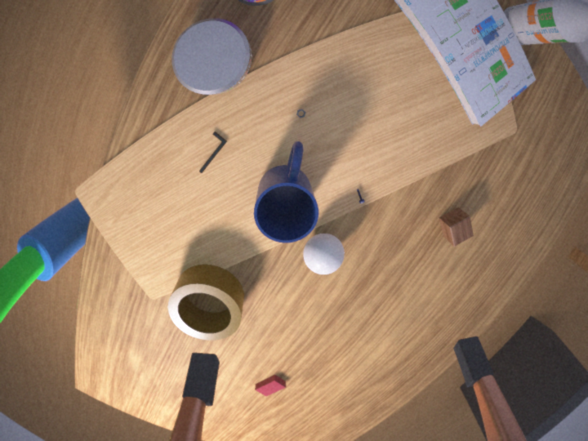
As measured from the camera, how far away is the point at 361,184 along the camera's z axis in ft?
1.218

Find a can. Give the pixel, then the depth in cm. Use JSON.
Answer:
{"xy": [211, 56], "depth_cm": 26.9}

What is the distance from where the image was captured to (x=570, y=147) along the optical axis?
360 millimetres

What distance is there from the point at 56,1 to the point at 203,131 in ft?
3.600

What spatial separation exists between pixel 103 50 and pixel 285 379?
1.117 meters

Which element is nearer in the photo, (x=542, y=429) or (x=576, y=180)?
(x=576, y=180)

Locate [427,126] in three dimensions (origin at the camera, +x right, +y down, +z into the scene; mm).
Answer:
(170, -120, 343)

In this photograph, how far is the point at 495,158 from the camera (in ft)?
1.198

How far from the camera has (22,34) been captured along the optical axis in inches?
26.19

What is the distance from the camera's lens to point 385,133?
1.134 feet

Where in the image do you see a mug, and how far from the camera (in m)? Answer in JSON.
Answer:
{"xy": [286, 203], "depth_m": 0.372}

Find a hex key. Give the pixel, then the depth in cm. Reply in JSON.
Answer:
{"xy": [215, 152], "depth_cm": 34.0}

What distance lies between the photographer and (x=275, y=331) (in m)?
0.468

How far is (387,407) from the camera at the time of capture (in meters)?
0.602

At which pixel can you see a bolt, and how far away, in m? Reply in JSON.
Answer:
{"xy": [361, 199], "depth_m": 0.374}

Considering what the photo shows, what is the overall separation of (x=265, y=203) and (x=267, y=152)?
0.064 m

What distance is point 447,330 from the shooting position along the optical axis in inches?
19.67

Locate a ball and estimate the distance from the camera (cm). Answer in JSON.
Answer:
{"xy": [323, 253], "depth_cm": 35.2}

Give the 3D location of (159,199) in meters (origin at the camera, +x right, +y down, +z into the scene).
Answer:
(-0.176, -0.027, 0.364)

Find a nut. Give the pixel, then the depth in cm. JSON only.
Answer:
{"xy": [302, 115], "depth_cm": 33.2}

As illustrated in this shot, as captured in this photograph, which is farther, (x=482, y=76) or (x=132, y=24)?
(x=132, y=24)

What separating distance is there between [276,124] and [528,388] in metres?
1.942

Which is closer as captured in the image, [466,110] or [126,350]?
[466,110]
